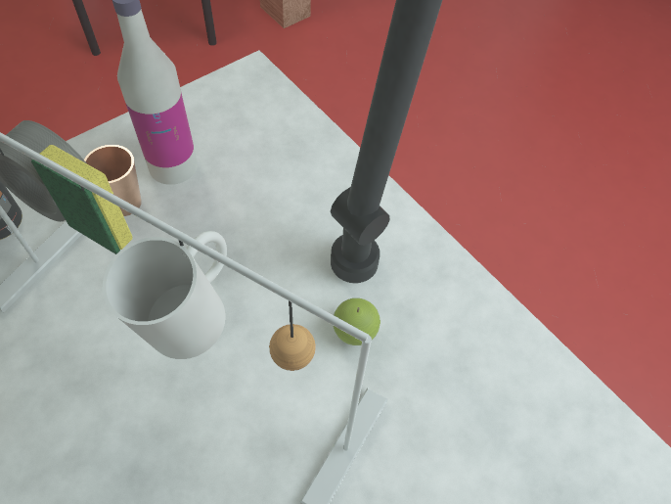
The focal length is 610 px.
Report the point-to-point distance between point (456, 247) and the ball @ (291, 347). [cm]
43.3
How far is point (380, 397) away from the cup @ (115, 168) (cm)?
50.3
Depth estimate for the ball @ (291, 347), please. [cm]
54.7
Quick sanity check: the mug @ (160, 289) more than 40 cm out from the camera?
yes
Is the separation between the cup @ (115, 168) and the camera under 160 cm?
yes
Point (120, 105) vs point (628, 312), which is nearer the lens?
point (628, 312)
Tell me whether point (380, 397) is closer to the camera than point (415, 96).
yes
